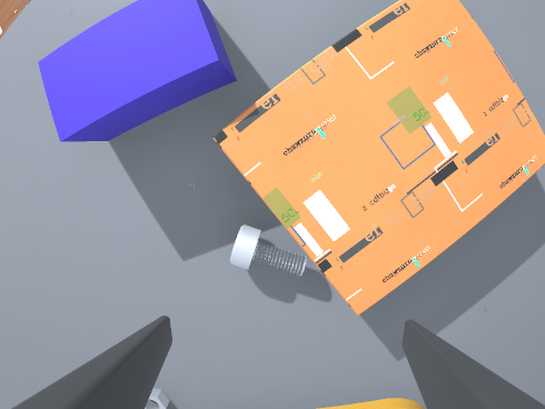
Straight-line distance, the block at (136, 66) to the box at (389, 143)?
12.1 cm
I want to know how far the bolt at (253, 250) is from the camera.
18.6 cm
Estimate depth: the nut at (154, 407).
22.9 cm
